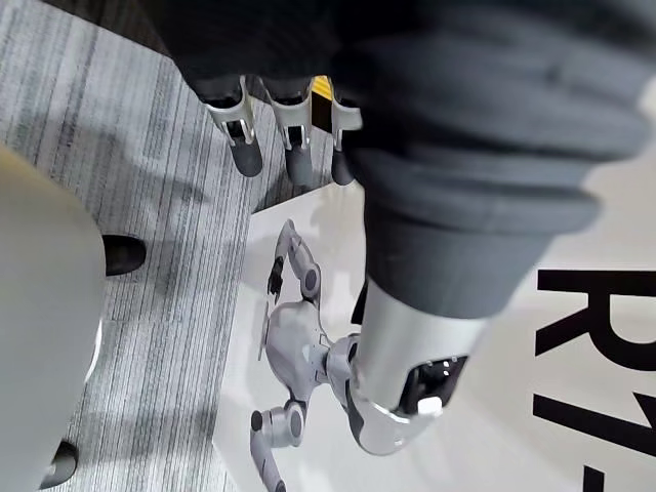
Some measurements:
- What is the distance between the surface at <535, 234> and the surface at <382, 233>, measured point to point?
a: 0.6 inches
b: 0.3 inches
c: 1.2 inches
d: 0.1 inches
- c
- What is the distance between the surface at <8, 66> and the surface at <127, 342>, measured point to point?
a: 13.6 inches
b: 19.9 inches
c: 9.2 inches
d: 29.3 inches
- b
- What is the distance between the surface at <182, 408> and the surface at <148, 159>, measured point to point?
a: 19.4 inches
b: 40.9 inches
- a
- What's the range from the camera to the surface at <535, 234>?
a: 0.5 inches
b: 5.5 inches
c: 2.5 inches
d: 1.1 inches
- c
